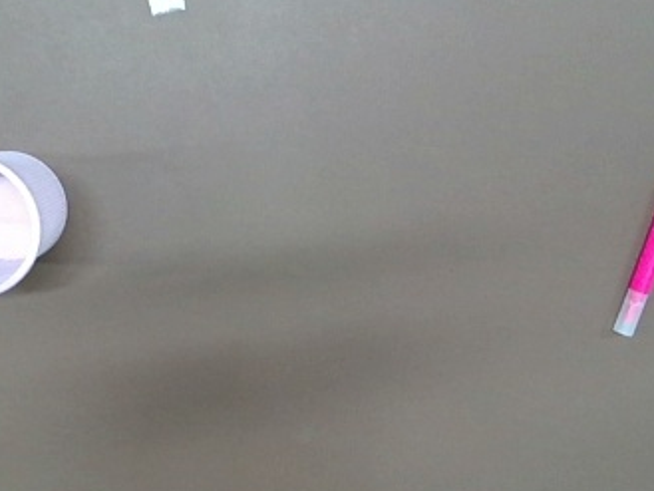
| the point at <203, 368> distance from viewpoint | 58.5 centimetres |
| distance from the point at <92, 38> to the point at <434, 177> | 26.6 centimetres |
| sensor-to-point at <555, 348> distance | 61.8 centimetres |
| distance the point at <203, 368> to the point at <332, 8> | 28.2 centimetres |
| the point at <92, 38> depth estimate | 52.9 centimetres |
